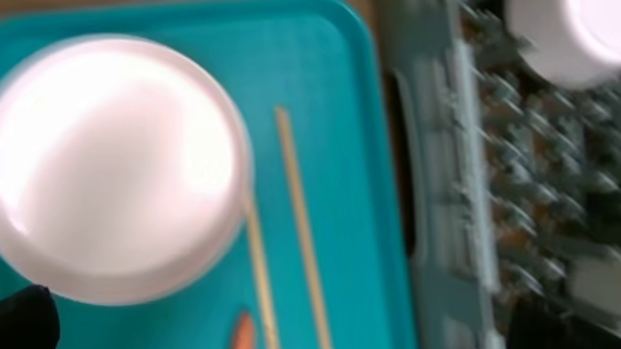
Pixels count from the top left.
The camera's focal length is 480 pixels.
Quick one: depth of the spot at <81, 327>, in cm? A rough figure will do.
It's 34 cm away.
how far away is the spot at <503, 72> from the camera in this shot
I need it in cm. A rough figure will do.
41 cm.
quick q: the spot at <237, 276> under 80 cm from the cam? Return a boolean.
true
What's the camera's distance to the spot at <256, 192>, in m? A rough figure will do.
Its depth is about 0.37 m.
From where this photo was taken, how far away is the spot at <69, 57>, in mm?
316 mm, roughly.
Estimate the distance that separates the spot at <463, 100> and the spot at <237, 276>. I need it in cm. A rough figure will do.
Approximately 21 cm.
